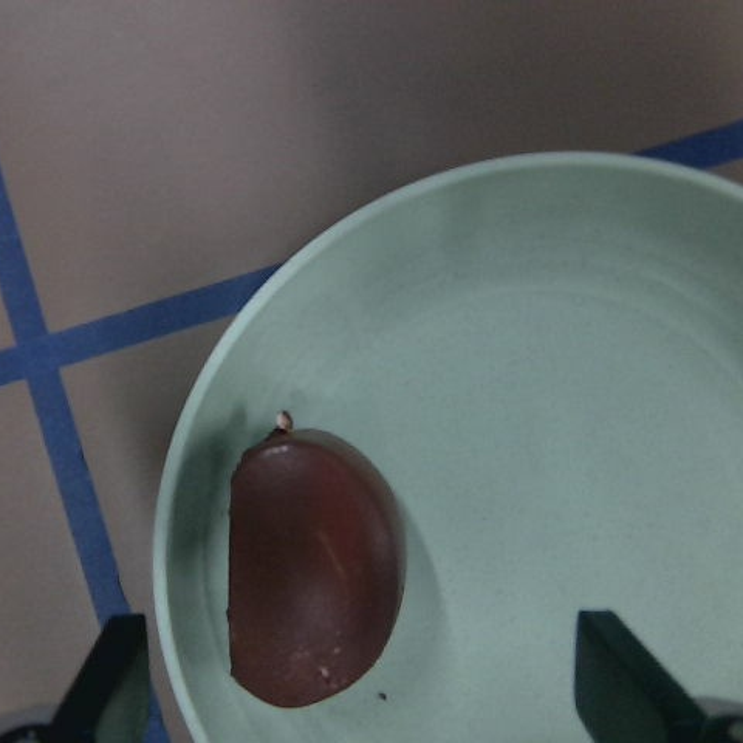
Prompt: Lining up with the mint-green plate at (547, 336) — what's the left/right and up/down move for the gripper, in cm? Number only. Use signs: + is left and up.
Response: (-5.3, 6.4)

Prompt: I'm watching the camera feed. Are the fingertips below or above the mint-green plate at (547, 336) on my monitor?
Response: below

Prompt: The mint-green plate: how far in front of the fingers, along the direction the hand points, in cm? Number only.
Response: 3.8

